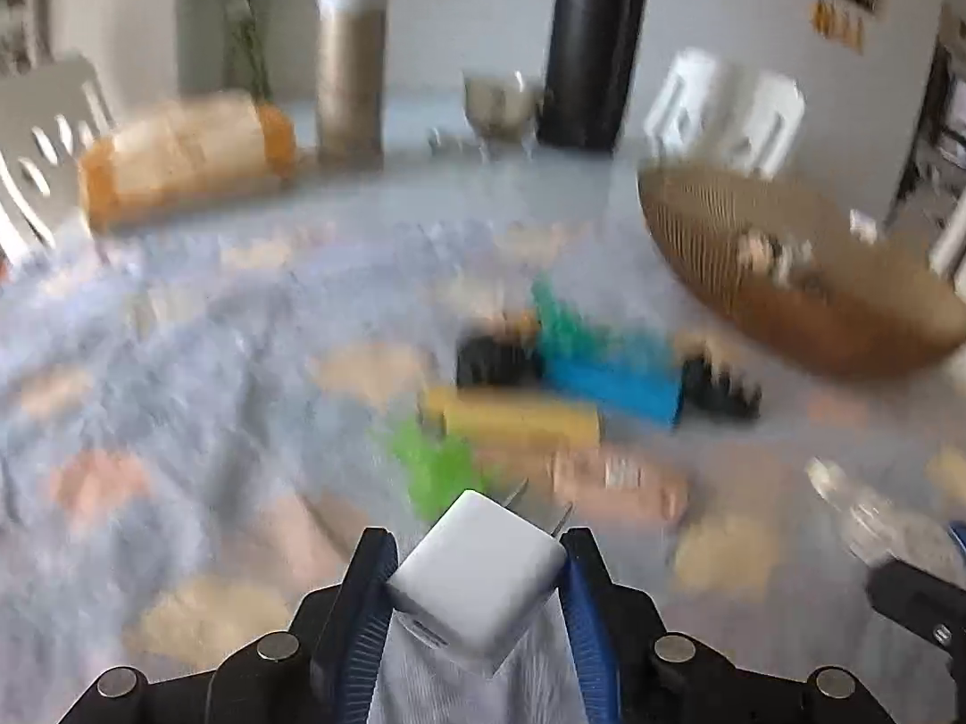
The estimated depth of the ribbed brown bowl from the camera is 21.2 centimeters.
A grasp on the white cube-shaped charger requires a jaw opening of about 2.5 centimeters.
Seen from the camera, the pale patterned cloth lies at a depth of 20.6 centimeters.
